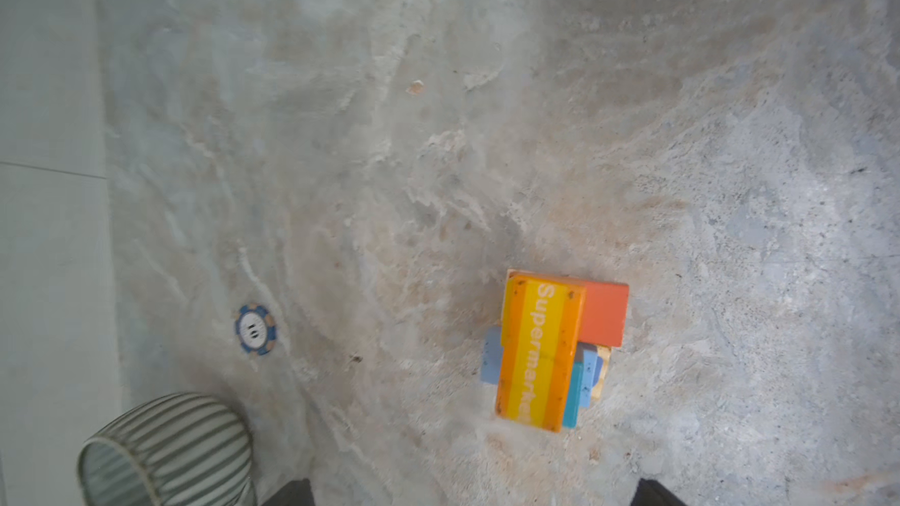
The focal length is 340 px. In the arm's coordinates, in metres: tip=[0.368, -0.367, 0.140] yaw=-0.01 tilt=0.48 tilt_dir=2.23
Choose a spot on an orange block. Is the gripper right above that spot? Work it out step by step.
Orange block: pixel (606, 303)
Where the gripper would land: (517, 402)
Error right in the picture ≈ 0.041 m
Error up in the picture ≈ 0.041 m
Picture right, in the arm's axes = (cos(yaw), sin(yaw)) = (cos(-0.01), sin(-0.01)) = (1.000, -0.010)
Picture up, in the arm's axes = (-sin(yaw), cos(yaw)) = (0.010, 1.000)
Move = error right · picture right + error up · picture up = 0.041 · (1.000, -0.010) + 0.041 · (0.010, 1.000) = (0.041, 0.041) m
Goal = tip + move = (0.368, -0.367) + (0.041, 0.041) = (0.409, -0.326) m
Distance to move = √(0.041² + 0.041²) = 0.058 m
Lined up (within 0.02 m)? 0.058 ≥ 0.02, so no
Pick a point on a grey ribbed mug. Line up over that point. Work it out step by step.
Grey ribbed mug: pixel (164, 467)
Where the gripper would land: (517, 402)
Error right in the picture ≈ -0.229 m
Error up in the picture ≈ -0.060 m
Picture right, in the arm's axes = (cos(yaw), sin(yaw)) = (cos(-0.01), sin(-0.01)) = (1.000, -0.010)
Picture up, in the arm's axes = (-sin(yaw), cos(yaw)) = (0.010, 1.000)
Move = error right · picture right + error up · picture up = -0.229 · (1.000, -0.010) + (-0.060) · (0.010, 1.000) = (-0.230, -0.058) m
Goal = tip + move = (0.368, -0.367) + (-0.230, -0.058) = (0.138, -0.425) m
Distance to move = √((-0.230)² + (-0.058)²) = 0.237 m
Already lined up (within 0.02 m)? 0.237 ≥ 0.02, so no
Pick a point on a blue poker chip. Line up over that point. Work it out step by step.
Blue poker chip: pixel (256, 323)
Where the gripper would land: (517, 402)
Error right in the picture ≈ -0.221 m
Error up in the picture ≈ 0.019 m
Picture right, in the arm's axes = (cos(yaw), sin(yaw)) = (cos(-0.01), sin(-0.01)) = (1.000, -0.010)
Picture up, in the arm's axes = (-sin(yaw), cos(yaw)) = (0.010, 1.000)
Move = error right · picture right + error up · picture up = -0.221 · (1.000, -0.010) + 0.019 · (0.010, 1.000) = (-0.221, 0.021) m
Goal = tip + move = (0.368, -0.367) + (-0.221, 0.021) = (0.147, -0.346) m
Distance to move = √((-0.221)² + 0.021²) = 0.222 m
Already lined up (within 0.02 m)? 0.222 ≥ 0.02, so no
